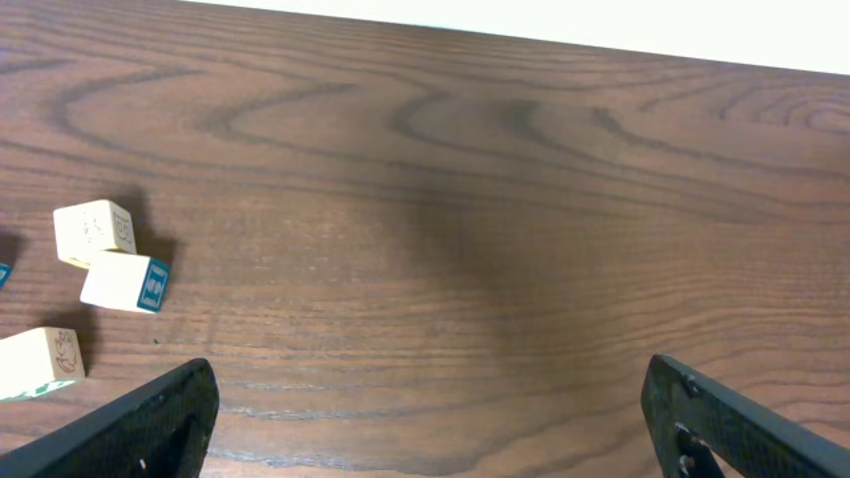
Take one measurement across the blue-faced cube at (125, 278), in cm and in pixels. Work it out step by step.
Actual size ≈ 3.1 cm
Edge pixels: (121, 310), (129, 256)
Apparent size = √((129 − 121)² + (310 − 256)²) = 55 px
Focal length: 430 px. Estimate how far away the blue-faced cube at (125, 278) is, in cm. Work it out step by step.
Distance = focal length × actual size ÷ apparent size = 430 × 3.1 ÷ 55 = 24.2 cm
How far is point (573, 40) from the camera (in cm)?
37.3
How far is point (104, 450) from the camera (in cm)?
6.4
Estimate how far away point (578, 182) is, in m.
0.34
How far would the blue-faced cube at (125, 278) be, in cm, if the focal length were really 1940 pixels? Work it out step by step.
Distance = focal length × actual size ÷ apparent size = 1940 × 3.1 ÷ 55 = 109.3 cm
